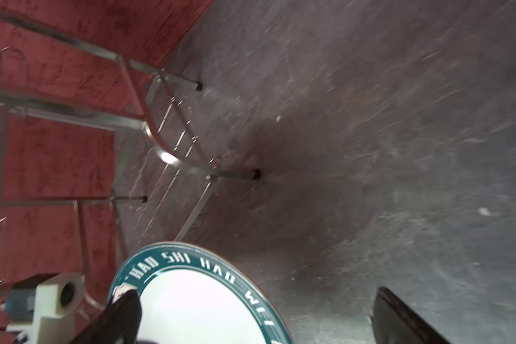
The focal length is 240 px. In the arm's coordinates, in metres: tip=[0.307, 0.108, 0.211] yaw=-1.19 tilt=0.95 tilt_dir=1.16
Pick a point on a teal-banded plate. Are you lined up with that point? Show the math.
Teal-banded plate: pixel (212, 321)
Where the gripper would land if lowered straight down: (393, 247)
Error right in the image ≈ -0.102 m
Error up in the image ≈ -0.050 m
Image right, in the arm's axes = (cos(yaw), sin(yaw)) = (cos(-1.19), sin(-1.19)) = (0.372, -0.928)
Image up, in the arm's axes = (-sin(yaw), cos(yaw)) = (0.928, 0.372)
Move = error right × image right + error up × image up = -0.102 × (0.372, -0.928) + (-0.050) × (0.928, 0.372) = (-0.084, 0.076) m
Target = tip + move = (0.307, 0.108) + (-0.084, 0.076) = (0.223, 0.184) m
Distance to move = √((-0.084)² + 0.076²) = 0.113 m
Lined up (within 0.02 m)? 0.113 ≥ 0.02, so no
